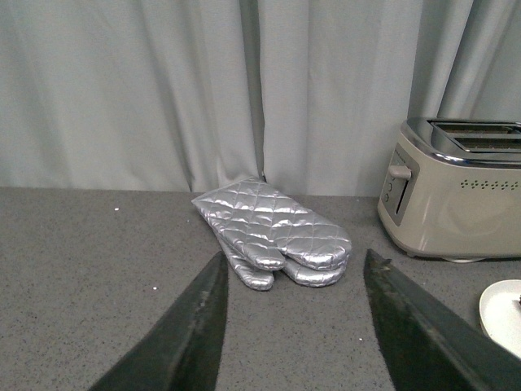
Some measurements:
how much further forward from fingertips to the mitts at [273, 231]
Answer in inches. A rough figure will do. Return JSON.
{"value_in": 14}

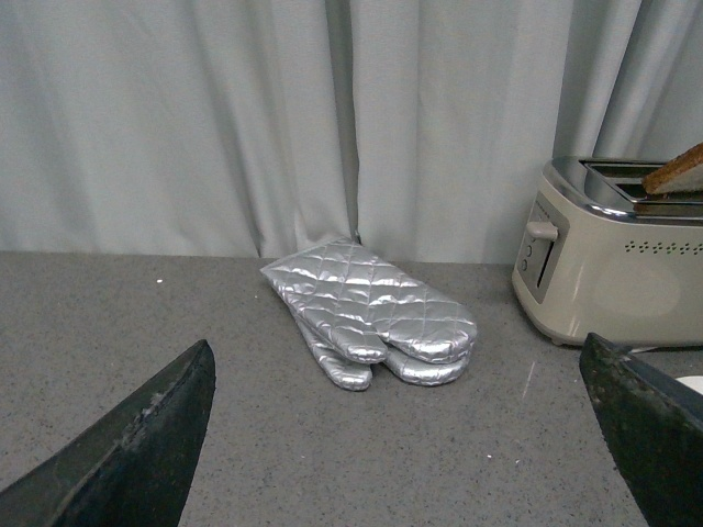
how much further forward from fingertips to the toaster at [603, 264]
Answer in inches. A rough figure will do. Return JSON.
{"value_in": 12}

